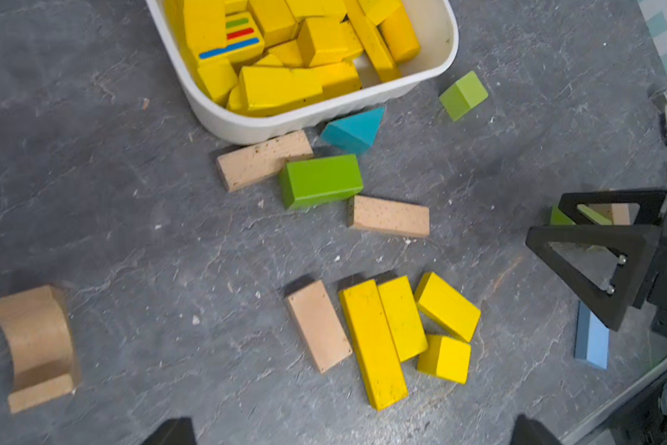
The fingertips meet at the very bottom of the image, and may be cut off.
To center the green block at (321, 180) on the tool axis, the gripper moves 2 centimetres to the left and 3 centimetres down.
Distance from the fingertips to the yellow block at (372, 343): 23 centimetres.
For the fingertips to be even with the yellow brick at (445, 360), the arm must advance 18 centimetres.
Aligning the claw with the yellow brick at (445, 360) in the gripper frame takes 8 centimetres to the right and 15 centimetres down.
